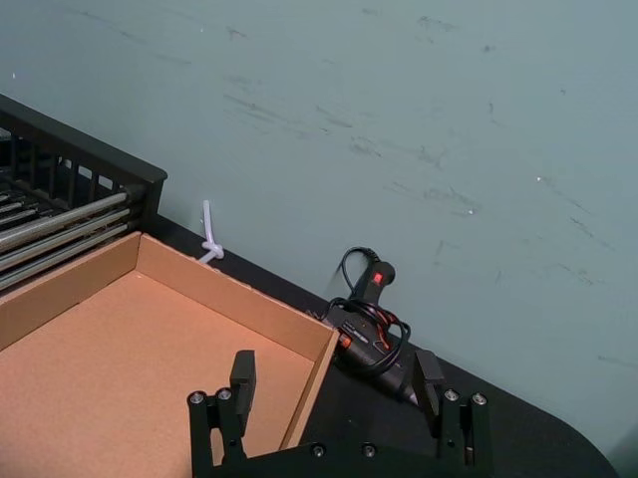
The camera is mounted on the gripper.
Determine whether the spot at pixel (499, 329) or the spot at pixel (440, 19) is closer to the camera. spot at pixel (440, 19)
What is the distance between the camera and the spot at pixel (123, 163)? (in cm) 34.7
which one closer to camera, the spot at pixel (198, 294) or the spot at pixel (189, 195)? spot at pixel (198, 294)
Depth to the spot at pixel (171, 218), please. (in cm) 46.9
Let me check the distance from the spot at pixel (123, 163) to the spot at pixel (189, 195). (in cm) 10.8
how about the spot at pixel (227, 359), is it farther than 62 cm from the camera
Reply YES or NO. NO
